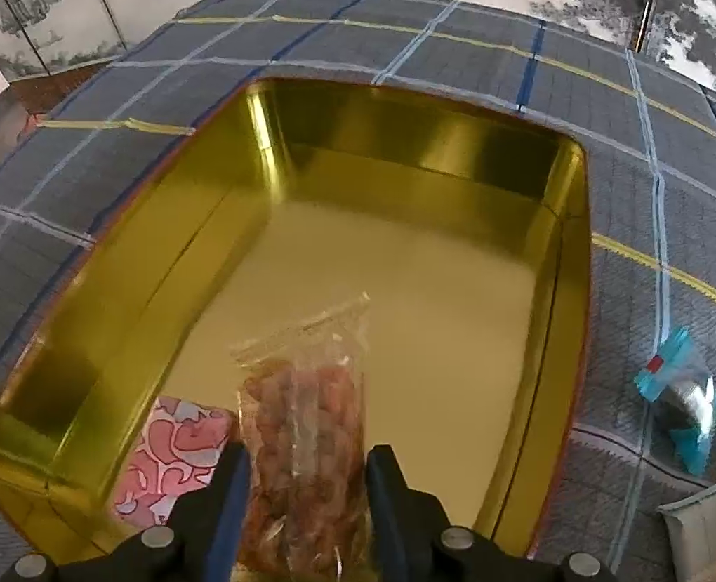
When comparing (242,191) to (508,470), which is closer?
(508,470)

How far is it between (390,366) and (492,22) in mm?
404

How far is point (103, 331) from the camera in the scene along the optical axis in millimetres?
160

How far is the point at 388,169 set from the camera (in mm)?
232

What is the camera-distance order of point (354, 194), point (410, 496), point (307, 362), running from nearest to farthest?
point (410, 496) < point (307, 362) < point (354, 194)

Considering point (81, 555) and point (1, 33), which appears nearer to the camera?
point (81, 555)

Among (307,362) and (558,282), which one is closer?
(307,362)

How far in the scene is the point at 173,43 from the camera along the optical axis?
1.293 ft

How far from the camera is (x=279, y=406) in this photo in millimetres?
121

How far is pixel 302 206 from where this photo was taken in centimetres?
22.2

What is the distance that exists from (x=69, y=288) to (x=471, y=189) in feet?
0.642

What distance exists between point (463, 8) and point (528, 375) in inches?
16.98

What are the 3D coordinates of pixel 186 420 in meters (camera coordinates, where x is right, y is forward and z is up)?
(-0.057, 0.132, -0.043)

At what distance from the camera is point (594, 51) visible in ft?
1.156

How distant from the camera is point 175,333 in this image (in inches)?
7.16

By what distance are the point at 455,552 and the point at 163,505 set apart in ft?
0.311

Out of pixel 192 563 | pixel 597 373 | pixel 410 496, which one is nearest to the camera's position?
pixel 192 563

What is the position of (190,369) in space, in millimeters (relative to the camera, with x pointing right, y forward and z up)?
(-71, 172, -33)

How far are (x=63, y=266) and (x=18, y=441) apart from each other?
125mm

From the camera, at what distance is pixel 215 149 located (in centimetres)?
20.1

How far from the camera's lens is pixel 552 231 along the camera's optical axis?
0.667 feet

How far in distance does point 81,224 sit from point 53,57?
168.6 centimetres

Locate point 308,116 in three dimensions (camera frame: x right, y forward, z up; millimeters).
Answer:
(-25, 225, 97)
